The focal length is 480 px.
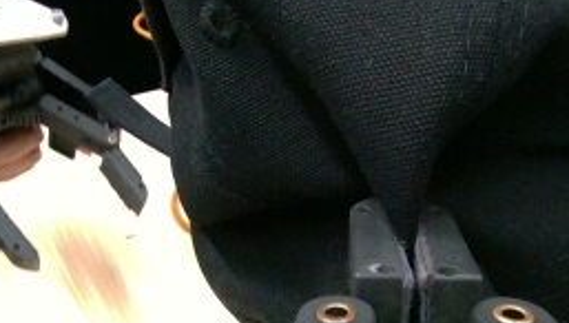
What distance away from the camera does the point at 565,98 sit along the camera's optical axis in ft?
0.30

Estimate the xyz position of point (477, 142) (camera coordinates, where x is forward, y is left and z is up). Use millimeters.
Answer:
(100, -42, 4)

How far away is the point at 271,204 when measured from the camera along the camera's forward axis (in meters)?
0.12

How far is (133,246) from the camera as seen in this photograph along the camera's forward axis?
1.450ft

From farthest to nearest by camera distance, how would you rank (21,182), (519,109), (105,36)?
(105,36) → (21,182) → (519,109)

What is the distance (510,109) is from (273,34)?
0.05 metres

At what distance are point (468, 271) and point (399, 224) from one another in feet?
0.06

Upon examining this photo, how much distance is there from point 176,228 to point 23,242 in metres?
0.20

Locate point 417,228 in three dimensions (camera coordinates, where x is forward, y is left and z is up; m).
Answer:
(0.087, -0.025, -0.013)

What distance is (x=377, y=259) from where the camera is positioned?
77 millimetres

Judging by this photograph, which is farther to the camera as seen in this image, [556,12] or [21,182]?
[21,182]

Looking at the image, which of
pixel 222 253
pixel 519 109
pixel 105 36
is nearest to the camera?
pixel 519 109

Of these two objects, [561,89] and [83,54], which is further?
[83,54]

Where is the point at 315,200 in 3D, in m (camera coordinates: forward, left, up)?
(0.108, -0.007, -0.009)

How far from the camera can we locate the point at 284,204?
114 millimetres

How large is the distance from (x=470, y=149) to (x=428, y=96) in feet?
0.09

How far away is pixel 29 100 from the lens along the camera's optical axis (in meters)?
0.31

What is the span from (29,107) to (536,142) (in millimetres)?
299

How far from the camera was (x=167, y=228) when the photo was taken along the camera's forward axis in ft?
1.51

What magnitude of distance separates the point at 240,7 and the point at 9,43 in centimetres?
21.8

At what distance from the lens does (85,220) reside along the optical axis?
47.9 centimetres

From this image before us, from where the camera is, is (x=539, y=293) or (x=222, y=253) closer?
(x=539, y=293)

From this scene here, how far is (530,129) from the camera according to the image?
97 mm
